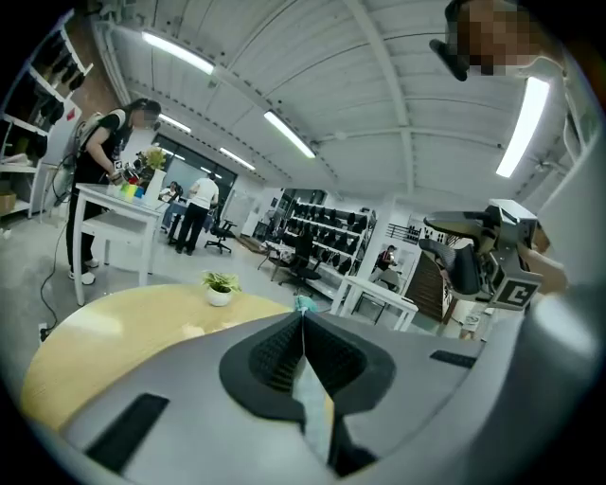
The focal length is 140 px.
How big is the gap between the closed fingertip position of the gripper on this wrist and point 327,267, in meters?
2.801

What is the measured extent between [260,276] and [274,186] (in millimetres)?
3561

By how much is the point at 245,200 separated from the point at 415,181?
491.7 centimetres

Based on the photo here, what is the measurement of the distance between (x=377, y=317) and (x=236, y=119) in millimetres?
5108

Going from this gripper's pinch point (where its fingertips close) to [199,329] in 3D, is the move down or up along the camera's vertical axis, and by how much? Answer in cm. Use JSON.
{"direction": "down", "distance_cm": 10.9}

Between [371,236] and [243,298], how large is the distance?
303.1 centimetres

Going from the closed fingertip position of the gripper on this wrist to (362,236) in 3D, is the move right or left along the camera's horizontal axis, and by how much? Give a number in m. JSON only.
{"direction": "right", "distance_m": 1.120}

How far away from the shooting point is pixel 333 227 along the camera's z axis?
291.5 cm

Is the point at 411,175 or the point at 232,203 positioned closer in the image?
the point at 411,175

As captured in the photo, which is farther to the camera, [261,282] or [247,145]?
[247,145]

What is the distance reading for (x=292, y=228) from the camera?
11.972ft

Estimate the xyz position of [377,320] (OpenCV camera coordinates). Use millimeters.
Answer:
(1488, 1510, 2405)

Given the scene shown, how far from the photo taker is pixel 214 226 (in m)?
2.801

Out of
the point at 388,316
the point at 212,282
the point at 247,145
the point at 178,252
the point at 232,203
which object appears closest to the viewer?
the point at 212,282

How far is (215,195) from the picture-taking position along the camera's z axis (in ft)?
7.056

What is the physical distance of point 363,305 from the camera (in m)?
2.747

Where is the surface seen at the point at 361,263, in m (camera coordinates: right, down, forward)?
(1.282, 0.437, 2.900)

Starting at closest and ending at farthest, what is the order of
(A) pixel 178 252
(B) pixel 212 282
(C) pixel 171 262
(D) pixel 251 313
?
(B) pixel 212 282, (D) pixel 251 313, (C) pixel 171 262, (A) pixel 178 252

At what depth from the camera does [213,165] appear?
13.354 ft

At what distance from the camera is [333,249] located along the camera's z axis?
9.110 feet

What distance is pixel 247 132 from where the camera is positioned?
9.349 ft

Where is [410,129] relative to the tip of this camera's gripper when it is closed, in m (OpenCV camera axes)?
(1.377, -1.499, 1.148)

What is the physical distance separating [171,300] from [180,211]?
2492mm

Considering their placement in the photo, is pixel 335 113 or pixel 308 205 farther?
pixel 308 205

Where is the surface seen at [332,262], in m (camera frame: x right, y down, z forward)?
(0.604, 0.372, 2.668)

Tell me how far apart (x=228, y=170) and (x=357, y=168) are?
13.582 ft

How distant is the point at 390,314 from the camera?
2513 millimetres
